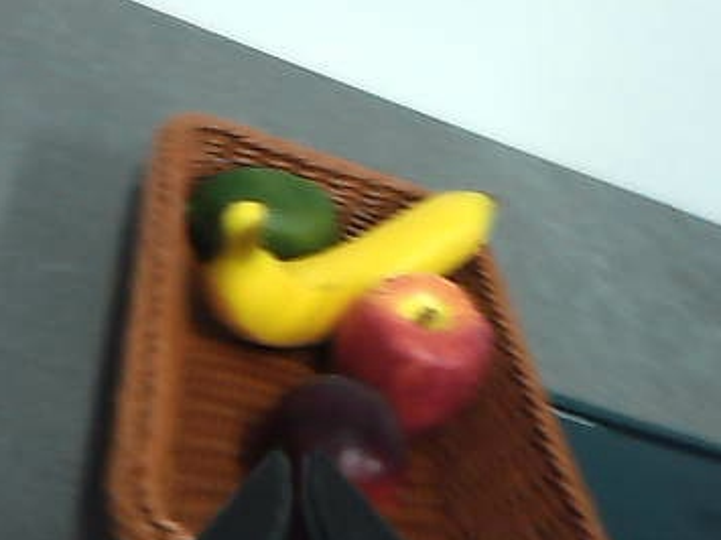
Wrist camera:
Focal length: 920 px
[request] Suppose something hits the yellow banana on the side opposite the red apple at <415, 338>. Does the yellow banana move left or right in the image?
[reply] Right
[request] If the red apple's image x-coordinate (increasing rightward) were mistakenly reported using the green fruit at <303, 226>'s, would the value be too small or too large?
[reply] Too small
